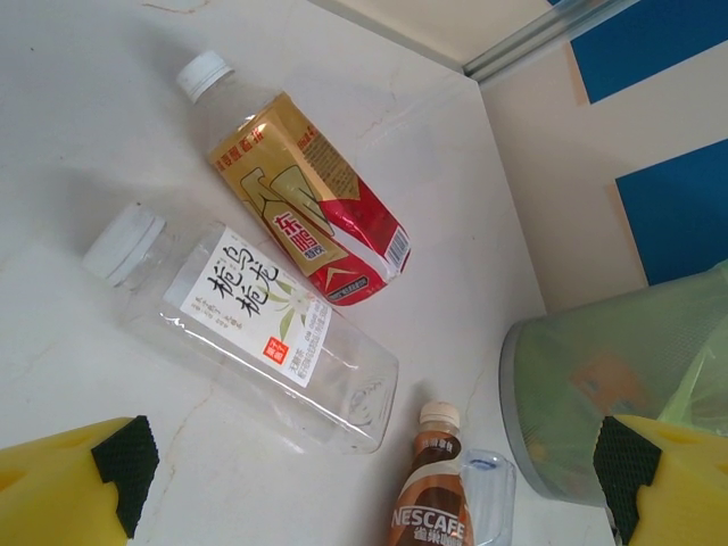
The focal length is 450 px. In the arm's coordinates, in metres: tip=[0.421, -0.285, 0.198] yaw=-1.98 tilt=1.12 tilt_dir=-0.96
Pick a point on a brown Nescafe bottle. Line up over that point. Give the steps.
Brown Nescafe bottle: pixel (430, 516)
Going straight down, the gripper lands at: (94, 459)
Error right in the picture ≈ 0.198 m
Error up in the picture ≈ -0.033 m
Picture right, in the arm's axes = (cos(yaw), sin(yaw)) = (cos(-1.98), sin(-1.98)) = (-0.398, -0.917)
Picture up, in the arm's axes = (-sin(yaw), cos(yaw)) = (0.917, -0.398)
Move = error right · picture right + error up · picture up = 0.198 · (-0.398, -0.917) + (-0.033) · (0.917, -0.398) = (-0.109, -0.168) m
Target = tip + move = (0.421, -0.285) + (-0.109, -0.168) = (0.312, -0.453) m
Length of the move = √((-0.109)² + (-0.168)²) = 0.200 m
Already lined up (within 0.02 m)? 0.200 ≥ 0.02, so no
